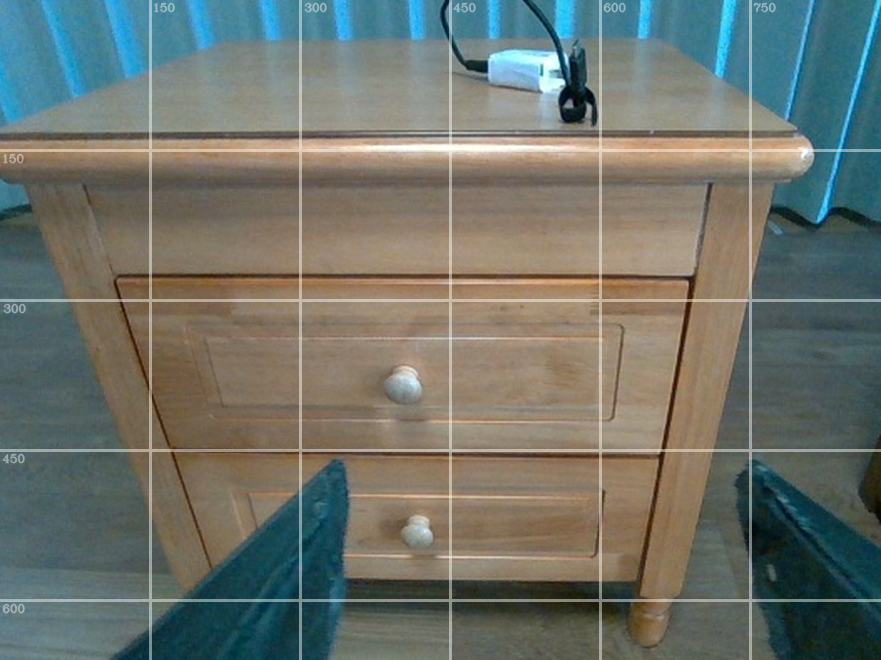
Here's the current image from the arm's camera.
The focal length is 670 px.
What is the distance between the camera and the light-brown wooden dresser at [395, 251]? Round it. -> 42 cm
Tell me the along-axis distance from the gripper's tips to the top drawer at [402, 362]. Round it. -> 31 cm
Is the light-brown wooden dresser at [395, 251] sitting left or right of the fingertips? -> left
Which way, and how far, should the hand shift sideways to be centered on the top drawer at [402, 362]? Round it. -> left: 6 cm
